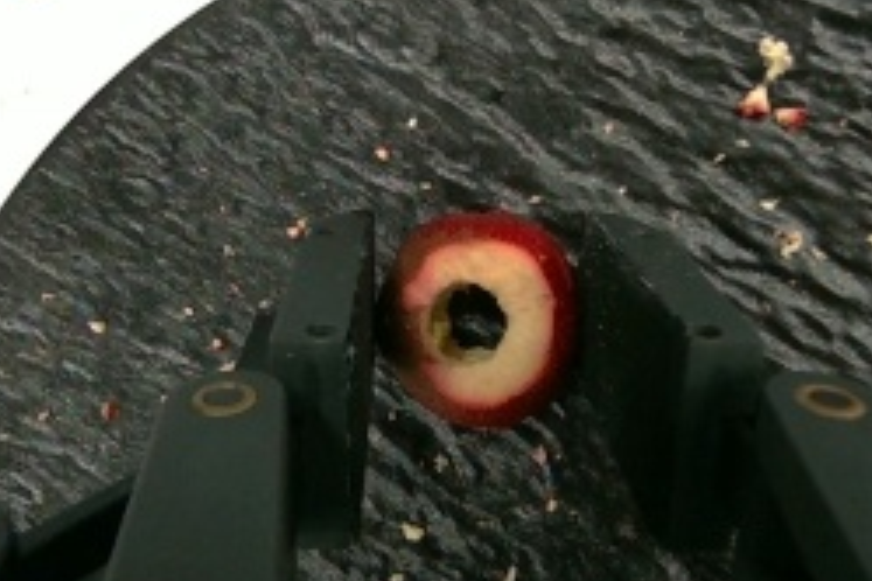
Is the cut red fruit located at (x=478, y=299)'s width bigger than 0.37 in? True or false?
True

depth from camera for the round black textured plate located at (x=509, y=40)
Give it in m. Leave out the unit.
0.113

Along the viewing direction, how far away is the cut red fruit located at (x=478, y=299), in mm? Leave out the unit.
88

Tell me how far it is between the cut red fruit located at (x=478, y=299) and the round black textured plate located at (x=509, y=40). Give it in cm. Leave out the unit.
4.4

